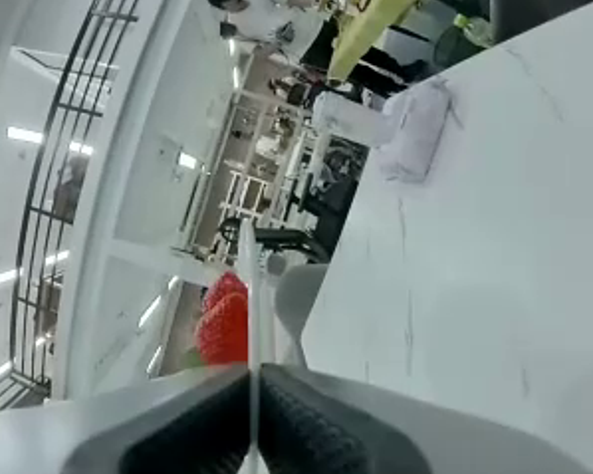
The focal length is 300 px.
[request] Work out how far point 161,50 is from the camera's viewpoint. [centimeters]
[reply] 293.7 centimeters
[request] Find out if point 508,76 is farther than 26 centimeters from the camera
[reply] Yes
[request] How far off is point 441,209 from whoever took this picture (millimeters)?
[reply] 461 millimeters
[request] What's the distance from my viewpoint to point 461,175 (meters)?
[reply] 0.431 meters
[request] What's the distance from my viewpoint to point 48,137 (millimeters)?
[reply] 3014 millimeters
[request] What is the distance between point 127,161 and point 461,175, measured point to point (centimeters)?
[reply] 348.2 centimeters
